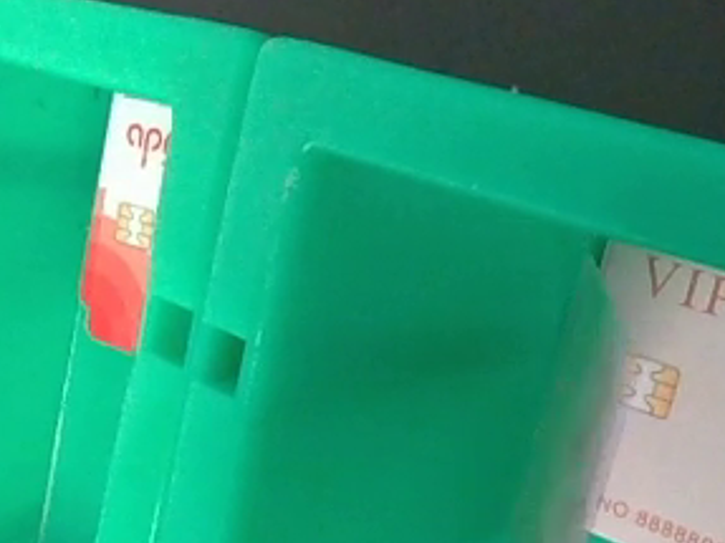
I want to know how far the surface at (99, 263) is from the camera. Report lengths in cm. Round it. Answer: 23 cm
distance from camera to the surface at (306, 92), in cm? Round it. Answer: 10 cm
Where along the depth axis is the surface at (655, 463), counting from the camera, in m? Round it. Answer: 0.15 m
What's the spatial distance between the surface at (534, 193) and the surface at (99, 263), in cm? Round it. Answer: 16 cm
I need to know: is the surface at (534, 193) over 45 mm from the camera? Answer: Yes
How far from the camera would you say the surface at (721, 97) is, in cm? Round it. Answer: 15 cm
